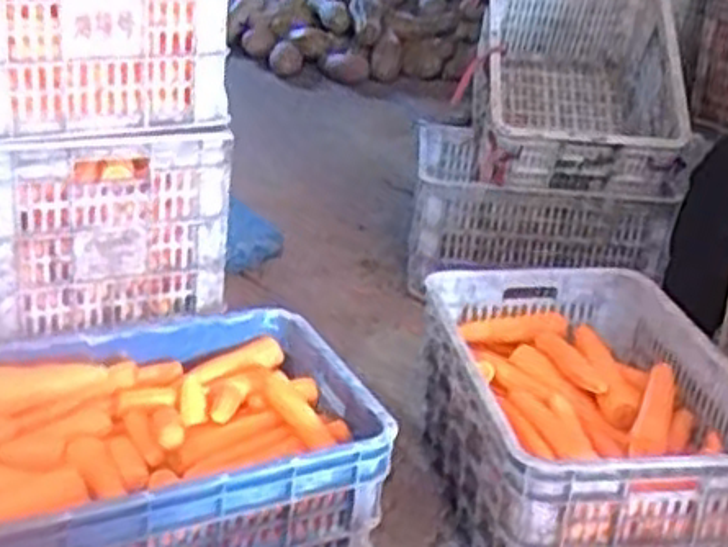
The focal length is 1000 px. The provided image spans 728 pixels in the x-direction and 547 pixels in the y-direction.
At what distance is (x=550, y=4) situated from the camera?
2.290 m

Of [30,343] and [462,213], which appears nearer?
[30,343]

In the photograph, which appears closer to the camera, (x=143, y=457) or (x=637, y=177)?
(x=143, y=457)

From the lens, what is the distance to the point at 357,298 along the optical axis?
207.9 cm

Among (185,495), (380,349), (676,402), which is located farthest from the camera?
(380,349)

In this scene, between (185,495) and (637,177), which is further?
(637,177)

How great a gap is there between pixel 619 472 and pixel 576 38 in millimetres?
1393

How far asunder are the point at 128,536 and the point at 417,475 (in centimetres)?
62.5

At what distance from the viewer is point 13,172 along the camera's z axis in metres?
1.197

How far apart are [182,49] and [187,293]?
331mm

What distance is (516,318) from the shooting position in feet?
5.095

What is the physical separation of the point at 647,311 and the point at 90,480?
2.937ft

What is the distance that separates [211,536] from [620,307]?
0.791 m

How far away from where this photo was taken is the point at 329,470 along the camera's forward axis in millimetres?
1120

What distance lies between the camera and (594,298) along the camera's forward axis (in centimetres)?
160.3

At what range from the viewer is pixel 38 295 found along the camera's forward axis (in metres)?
1.267

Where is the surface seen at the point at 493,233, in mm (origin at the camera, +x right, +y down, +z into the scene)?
(260, -81, 2025)

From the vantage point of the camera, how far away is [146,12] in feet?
4.028

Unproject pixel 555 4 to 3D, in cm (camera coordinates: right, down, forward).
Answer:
(43.3, -61.0, 228.2)

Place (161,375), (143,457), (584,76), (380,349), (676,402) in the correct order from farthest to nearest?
(584,76)
(380,349)
(676,402)
(161,375)
(143,457)

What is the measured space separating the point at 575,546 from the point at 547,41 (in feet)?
4.737

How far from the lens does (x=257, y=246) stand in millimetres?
2120

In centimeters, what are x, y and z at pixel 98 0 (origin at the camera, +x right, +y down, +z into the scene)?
(-31.7, -32.6, 118.2)
